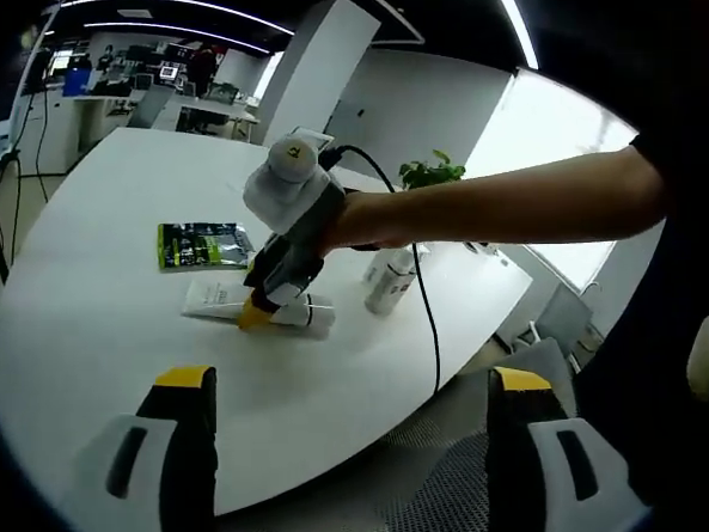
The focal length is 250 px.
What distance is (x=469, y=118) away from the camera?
2305mm

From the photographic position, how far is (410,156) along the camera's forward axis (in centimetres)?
283.9

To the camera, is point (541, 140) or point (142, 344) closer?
point (142, 344)

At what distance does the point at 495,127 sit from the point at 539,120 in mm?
544

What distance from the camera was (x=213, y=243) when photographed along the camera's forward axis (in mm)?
354

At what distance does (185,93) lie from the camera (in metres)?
2.427

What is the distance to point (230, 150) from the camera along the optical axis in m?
0.823

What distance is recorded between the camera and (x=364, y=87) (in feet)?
10.489

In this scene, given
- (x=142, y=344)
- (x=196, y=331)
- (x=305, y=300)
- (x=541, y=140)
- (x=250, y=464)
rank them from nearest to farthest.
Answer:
(x=250, y=464) → (x=142, y=344) → (x=196, y=331) → (x=305, y=300) → (x=541, y=140)

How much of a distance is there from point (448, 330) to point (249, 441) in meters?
0.408

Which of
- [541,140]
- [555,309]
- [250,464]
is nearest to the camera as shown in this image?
[250,464]

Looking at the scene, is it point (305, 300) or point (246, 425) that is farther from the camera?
point (305, 300)

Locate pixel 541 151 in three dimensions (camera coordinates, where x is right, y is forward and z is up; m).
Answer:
(1.893, 1.845, 1.142)

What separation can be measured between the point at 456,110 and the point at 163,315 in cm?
318.8

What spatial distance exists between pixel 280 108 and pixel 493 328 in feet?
9.545

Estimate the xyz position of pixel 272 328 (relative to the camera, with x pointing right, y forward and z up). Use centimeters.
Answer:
(-10.0, 29.0, -7.6)

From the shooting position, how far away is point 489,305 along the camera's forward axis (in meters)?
0.685

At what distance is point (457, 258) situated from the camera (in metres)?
0.928

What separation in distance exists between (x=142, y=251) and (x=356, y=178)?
1.219 meters

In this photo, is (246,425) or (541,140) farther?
(541,140)

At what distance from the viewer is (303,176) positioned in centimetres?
17.6

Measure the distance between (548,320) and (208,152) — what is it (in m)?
2.052

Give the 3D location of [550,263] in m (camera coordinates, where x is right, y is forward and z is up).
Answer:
(1.861, 1.875, 0.008)
